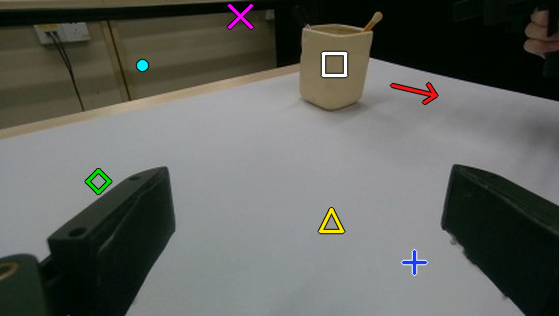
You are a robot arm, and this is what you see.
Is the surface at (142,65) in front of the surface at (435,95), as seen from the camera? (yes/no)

No.

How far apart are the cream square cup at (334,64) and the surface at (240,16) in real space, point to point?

About 147.6 cm.

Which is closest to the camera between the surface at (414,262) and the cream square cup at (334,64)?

The surface at (414,262).

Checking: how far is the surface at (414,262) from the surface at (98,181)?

About 29.5 cm.

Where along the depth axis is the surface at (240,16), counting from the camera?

About 165.8 cm.

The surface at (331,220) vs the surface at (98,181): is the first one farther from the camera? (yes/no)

No.

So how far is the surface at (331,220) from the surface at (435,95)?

About 39.0 cm.

